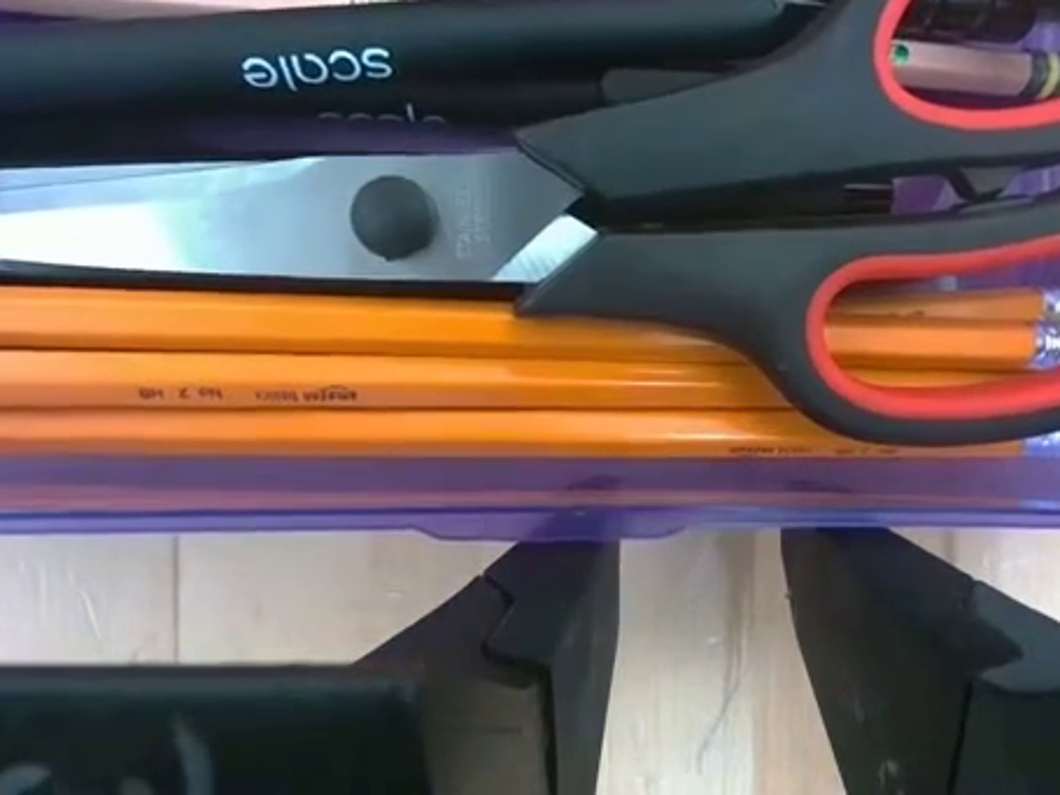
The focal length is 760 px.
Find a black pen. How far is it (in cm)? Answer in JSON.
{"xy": [320, 59], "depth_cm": 8.5}
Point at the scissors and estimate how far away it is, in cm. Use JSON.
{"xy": [481, 215], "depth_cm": 8.8}
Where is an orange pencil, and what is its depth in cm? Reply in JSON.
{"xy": [637, 434], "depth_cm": 9.4}
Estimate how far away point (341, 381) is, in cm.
8.9
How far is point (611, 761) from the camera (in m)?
0.120
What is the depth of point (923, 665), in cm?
6.5
